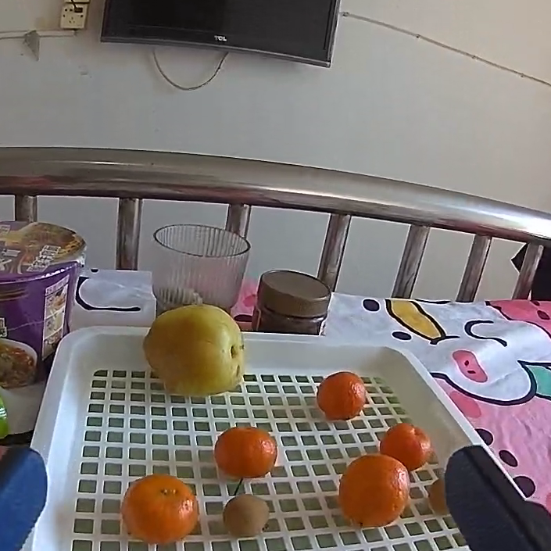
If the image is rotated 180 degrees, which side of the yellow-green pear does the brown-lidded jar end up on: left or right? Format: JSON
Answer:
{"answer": "left"}
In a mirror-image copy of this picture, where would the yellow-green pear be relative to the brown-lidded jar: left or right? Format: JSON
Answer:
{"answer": "right"}
